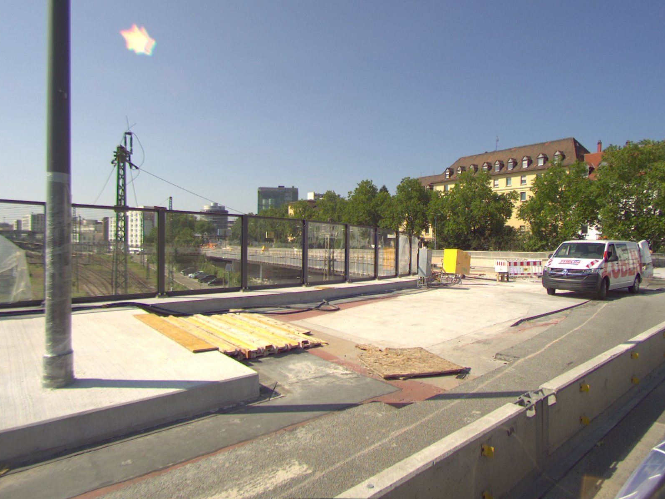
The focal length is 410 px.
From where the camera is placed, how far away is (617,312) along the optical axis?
984 centimetres

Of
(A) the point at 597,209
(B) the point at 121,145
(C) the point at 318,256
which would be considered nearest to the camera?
(B) the point at 121,145

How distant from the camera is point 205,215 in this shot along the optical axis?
955 centimetres

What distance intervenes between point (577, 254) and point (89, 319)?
14613 mm

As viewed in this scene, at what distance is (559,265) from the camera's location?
14099 mm

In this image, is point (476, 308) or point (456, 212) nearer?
point (476, 308)

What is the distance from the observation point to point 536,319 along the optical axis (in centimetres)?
959

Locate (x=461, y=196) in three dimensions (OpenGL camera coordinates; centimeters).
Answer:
(2363, 939, -7501)

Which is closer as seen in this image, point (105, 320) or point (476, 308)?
point (105, 320)

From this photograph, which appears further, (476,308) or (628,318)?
(476,308)

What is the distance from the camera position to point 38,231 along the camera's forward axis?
7.48m

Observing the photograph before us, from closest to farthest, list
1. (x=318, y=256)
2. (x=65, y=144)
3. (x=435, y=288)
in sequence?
(x=65, y=144) < (x=435, y=288) < (x=318, y=256)

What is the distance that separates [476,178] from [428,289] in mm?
69421

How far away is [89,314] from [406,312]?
20.7 feet

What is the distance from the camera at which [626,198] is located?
59794 millimetres

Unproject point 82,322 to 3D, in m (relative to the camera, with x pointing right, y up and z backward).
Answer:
(-3.77, -1.06, -6.24)

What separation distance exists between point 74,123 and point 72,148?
23cm

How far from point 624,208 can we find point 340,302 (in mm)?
66893

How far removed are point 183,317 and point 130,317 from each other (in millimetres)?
1468

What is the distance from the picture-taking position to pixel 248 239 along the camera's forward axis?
10.2 metres

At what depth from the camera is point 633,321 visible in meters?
8.58

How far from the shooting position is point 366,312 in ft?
30.6

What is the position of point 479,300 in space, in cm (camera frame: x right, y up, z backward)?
(432, -144, -1215)
